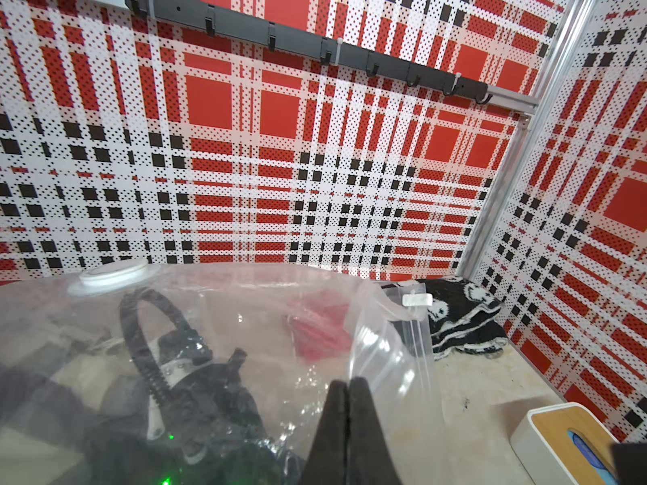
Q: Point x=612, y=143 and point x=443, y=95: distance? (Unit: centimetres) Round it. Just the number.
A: 32
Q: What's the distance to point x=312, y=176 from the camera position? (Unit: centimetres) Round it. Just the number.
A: 59
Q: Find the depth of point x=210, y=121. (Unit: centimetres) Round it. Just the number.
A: 49
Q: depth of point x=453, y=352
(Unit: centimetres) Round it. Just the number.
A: 54
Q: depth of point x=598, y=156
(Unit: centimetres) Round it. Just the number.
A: 49
